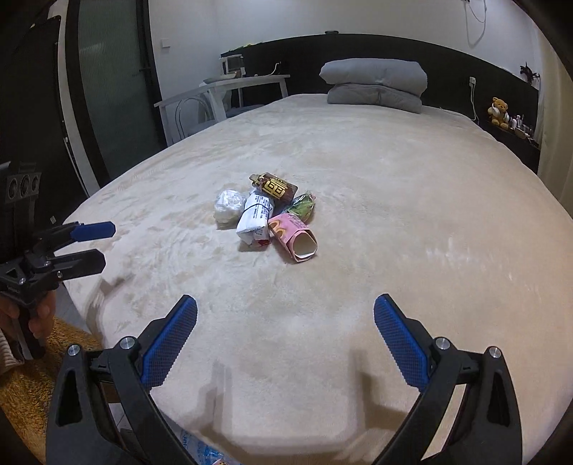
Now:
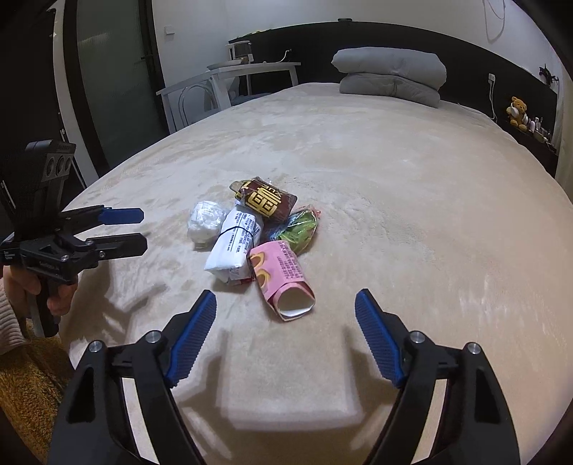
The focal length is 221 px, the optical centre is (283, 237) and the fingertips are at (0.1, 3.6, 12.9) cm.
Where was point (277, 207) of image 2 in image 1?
[285, 191]
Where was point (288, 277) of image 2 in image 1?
[299, 227]
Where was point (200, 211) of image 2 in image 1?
[225, 197]
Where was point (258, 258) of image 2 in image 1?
[275, 223]
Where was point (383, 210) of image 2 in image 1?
[363, 195]
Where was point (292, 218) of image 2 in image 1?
[295, 200]
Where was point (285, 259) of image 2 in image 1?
[295, 220]
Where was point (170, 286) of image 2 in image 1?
[203, 253]
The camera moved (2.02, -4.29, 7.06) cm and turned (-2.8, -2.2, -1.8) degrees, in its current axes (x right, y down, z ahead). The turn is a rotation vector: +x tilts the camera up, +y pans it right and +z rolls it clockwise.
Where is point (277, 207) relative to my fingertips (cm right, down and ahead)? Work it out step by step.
Same point in image 1: (285, 191)
Lens distortion: small
Without the rotation = (285, 191) rotated by (2.8, 2.2, 1.8) degrees = (295, 180)
Parallax in y = 180 - 207 = -27 px
Pixels from centre = 180 - 237 = -57 px
Depth = (focal length * move down - pixels from centre * move ahead) / parallax = (221 * (-4.29) - (-57) * 7.06) / (-27) = (-948.09 - (-402.42)) / (-27) = -545.67 / (-27) = 20.2 cm
Right of the camera = (x - centre x) * depth / focal length = (277 - 283) * 20.2 / 221 = -0.5 cm
Down from the camera = (y - centre y) * depth / focal length = (207 - 237) * 20.2 / 221 = -2.7 cm
Offset = (right, down, depth) - fingertips = (-0.5, -2.7, 20.2) - (0.1, 3.6, 12.9) = (-0.6, -6.3, 7.3) cm
Is that point where the fingertips would close? no
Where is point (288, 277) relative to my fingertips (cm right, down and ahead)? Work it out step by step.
Same point in image 1: (299, 227)
Lens distortion: small
Without the rotation = (299, 227) rotated by (2.8, 2.2, 1.8) degrees = (308, 217)
Parallax in y = 217 - 277 = -60 px
Pixels from centre = 217 - 237 = -20 px
Depth = (focal length * move down - pixels from centre * move ahead) / parallax = (221 * (-4.29) - (-20) * 7.06) / (-60) = (-948.09 - (-141.2)) / (-60) = -806.89 / (-60) = 13.4 cm
Right of the camera = (x - centre x) * depth / focal length = (288 - 283) * 13.4 / 221 = 0.3 cm
Down from the camera = (y - centre y) * depth / focal length = (277 - 237) * 13.4 / 221 = 2.4 cm
Offset = (right, down, depth) - fingertips = (0.3, 2.4, 13.4) - (0.1, 3.6, 12.9) = (0.2, -1.2, 0.5) cm
Is that point where the fingertips would close? maybe
